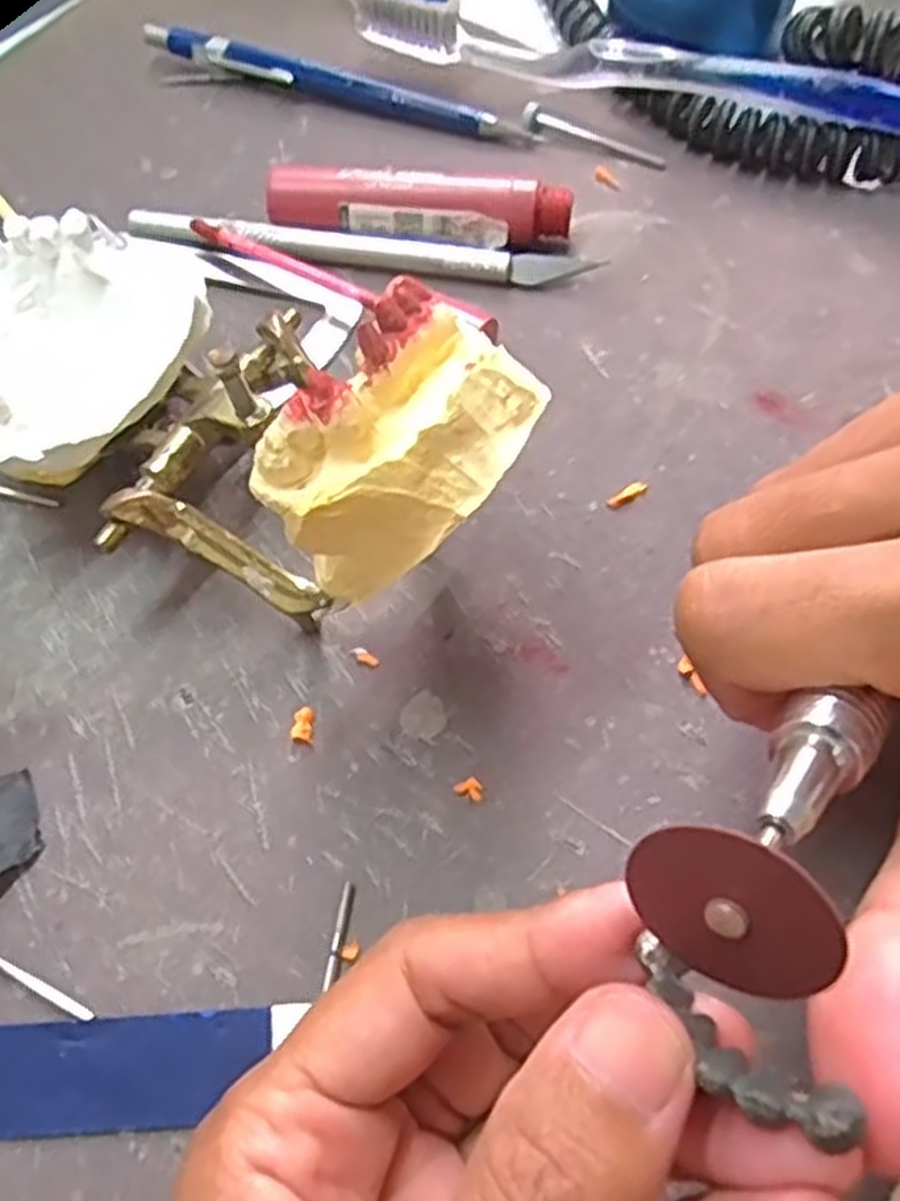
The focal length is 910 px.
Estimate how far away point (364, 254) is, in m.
0.26
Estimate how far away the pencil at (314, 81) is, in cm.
29.4
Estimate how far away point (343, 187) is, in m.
0.26
